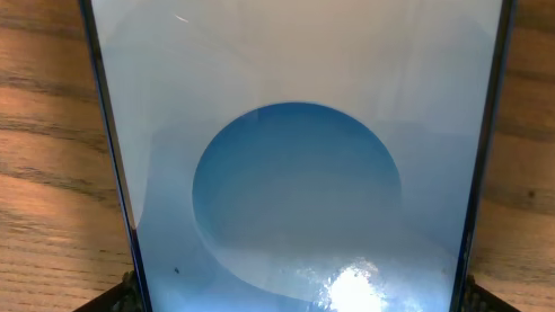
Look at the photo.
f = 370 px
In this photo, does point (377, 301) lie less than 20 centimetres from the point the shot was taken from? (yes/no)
Yes.
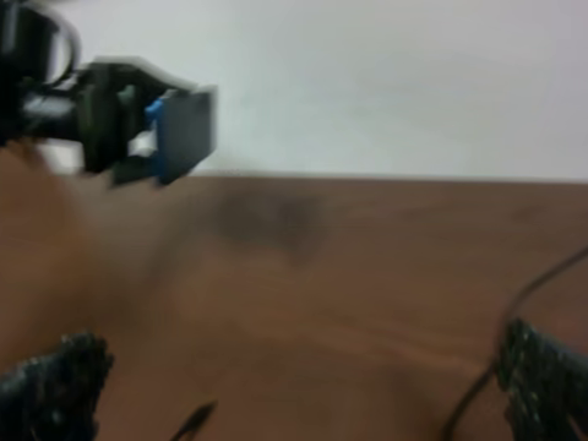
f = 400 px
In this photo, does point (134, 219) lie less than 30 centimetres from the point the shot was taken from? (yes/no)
No.
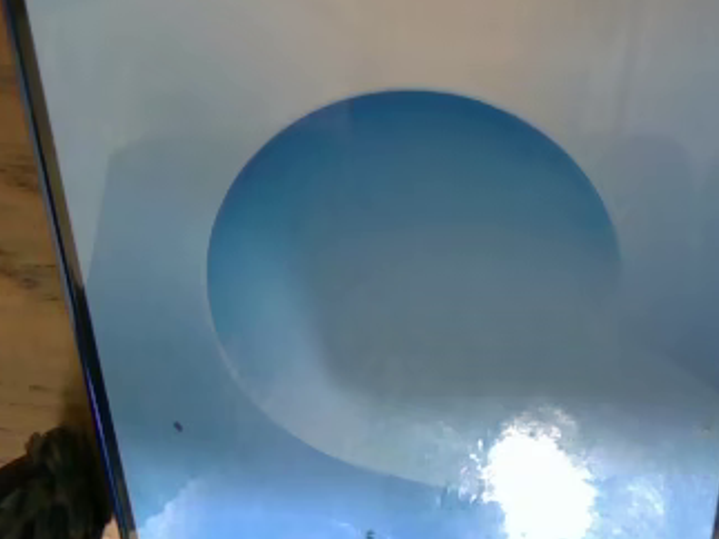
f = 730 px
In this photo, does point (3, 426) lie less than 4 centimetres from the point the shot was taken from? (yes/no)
No.
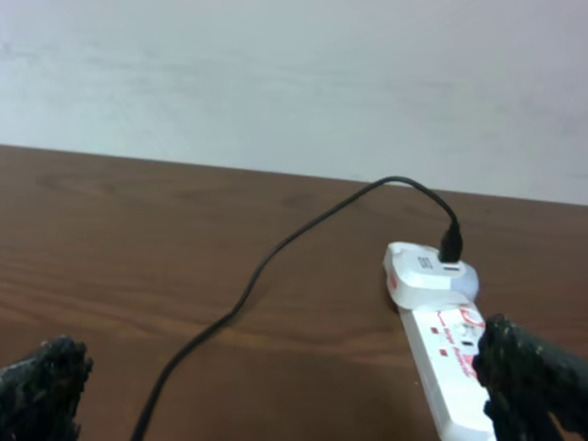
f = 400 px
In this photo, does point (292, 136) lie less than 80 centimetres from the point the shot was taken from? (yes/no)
Yes.
